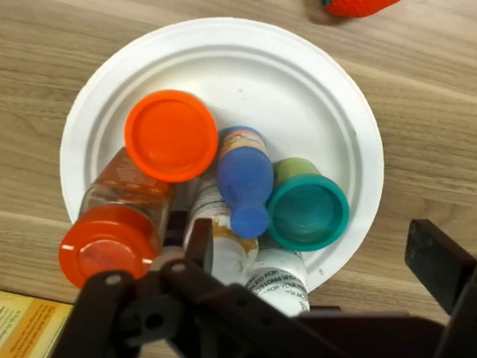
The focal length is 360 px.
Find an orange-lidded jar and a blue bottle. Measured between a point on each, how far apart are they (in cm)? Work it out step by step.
Orange-lidded jar: pixel (112, 241), depth: about 16.2 cm
Blue bottle: pixel (244, 167), depth: about 19.5 cm
Difference across the image: about 6.8 cm
Depth difference = 19.5 - 16.2 = 3.3 cm
Straight-line distance = sqrt(difference across the image^2 + depth difference^2) = sqrt(6.8^2 + 3.3^2) = 7.6 cm
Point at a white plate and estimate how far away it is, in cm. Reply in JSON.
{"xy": [271, 85], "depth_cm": 24.2}
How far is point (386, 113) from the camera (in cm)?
25.5
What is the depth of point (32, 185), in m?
0.27
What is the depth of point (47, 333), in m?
0.28
